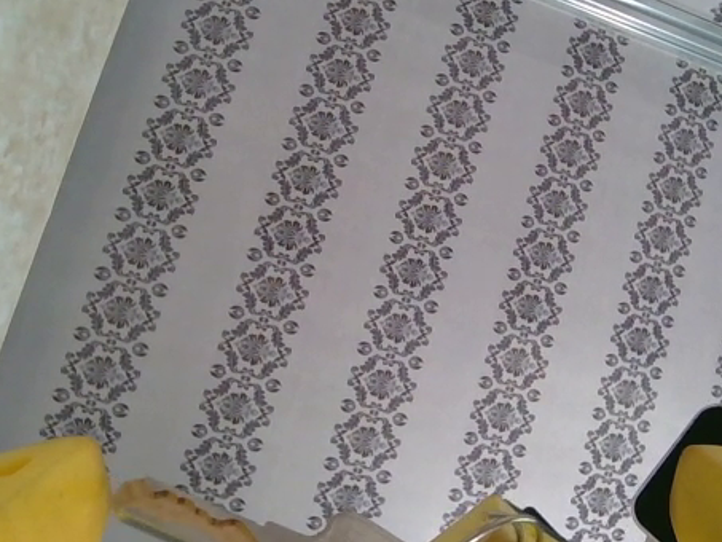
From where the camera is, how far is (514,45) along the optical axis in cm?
68.4

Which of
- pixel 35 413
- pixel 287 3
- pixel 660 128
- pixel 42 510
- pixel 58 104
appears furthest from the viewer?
pixel 660 128

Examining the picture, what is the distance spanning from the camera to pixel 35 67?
0.435 meters

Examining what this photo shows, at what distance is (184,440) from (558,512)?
398 mm

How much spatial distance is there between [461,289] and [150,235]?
1.053 feet

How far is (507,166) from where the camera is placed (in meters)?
0.679

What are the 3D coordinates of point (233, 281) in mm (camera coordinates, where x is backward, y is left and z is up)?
(-632, 127, -10)

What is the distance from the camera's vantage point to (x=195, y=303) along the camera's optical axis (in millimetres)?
626

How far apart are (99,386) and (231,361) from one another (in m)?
0.125

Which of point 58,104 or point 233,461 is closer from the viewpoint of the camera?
point 58,104

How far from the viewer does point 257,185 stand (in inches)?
25.18

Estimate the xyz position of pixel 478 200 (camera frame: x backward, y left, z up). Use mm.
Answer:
(-673, -128, 77)

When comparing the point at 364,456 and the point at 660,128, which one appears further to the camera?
the point at 660,128

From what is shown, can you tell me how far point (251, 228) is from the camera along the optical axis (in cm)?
63.7

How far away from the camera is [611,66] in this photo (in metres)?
0.699

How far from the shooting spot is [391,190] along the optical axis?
2.165 ft

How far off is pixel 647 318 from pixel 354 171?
1.205 ft

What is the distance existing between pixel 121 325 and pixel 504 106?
45.9cm

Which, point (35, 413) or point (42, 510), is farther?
point (35, 413)

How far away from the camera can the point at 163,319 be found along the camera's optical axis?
620mm

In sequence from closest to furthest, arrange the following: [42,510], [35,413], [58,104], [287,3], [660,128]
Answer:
1. [42,510]
2. [58,104]
3. [35,413]
4. [287,3]
5. [660,128]

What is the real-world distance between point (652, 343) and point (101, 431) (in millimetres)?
585

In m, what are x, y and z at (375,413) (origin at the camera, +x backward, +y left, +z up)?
(-0.649, -0.015, -0.146)
